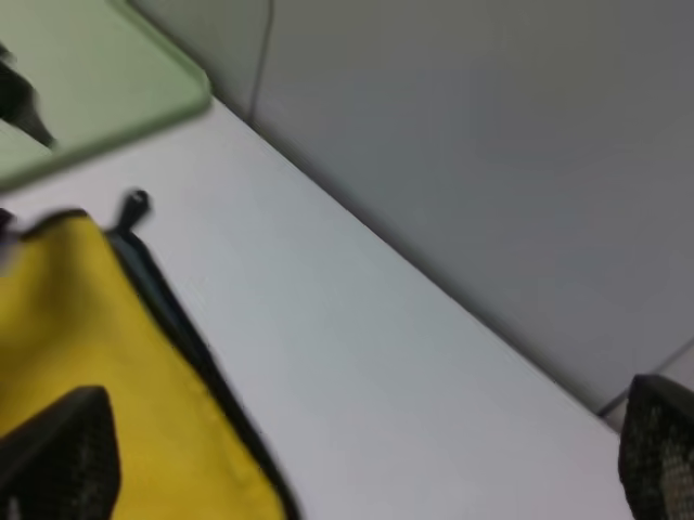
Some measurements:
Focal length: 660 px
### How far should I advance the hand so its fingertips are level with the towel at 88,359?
224 mm

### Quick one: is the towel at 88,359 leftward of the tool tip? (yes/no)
yes

